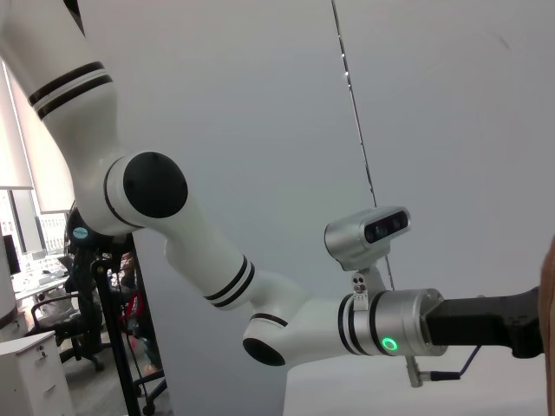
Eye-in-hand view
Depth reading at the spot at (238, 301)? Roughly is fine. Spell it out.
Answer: fifty-six centimetres
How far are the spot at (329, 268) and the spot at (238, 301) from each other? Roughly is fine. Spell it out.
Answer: thirty-one centimetres
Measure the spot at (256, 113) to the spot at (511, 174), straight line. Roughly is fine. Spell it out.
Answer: forty-one centimetres
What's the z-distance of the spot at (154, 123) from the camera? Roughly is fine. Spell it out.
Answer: eighty-five centimetres
